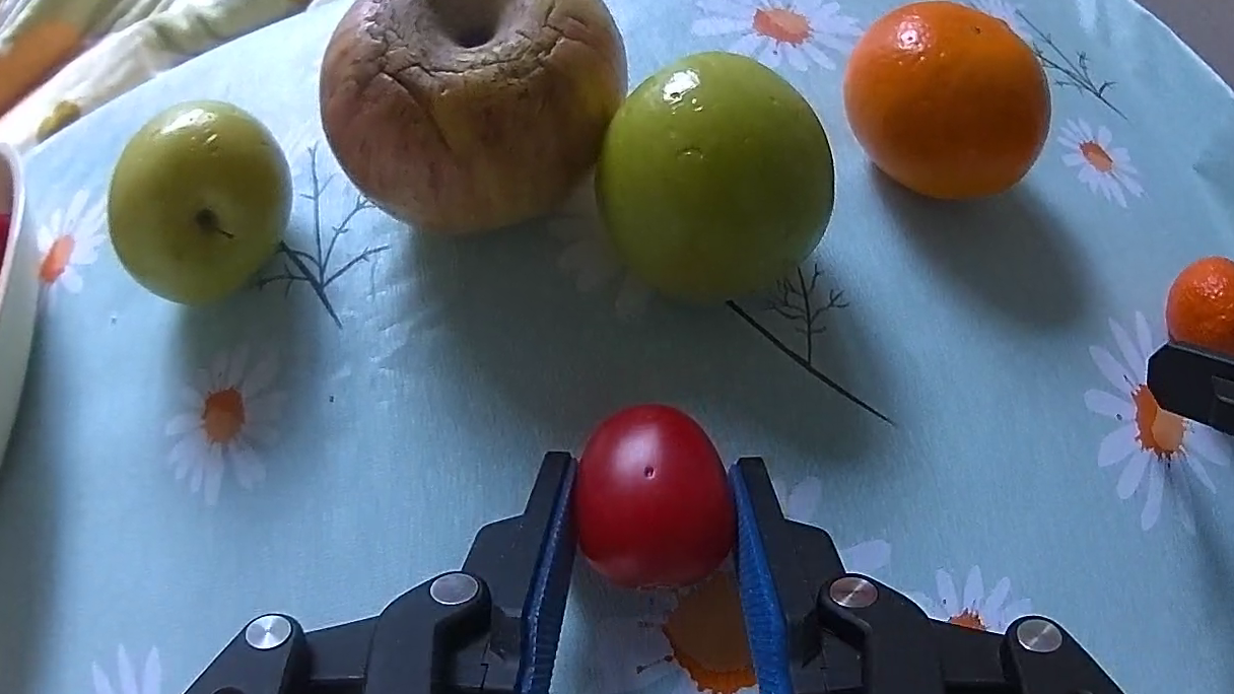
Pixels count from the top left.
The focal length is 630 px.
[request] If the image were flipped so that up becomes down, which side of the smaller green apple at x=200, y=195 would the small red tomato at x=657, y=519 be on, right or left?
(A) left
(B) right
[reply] B
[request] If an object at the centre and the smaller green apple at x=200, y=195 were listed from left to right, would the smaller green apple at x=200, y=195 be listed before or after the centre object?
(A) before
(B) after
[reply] A
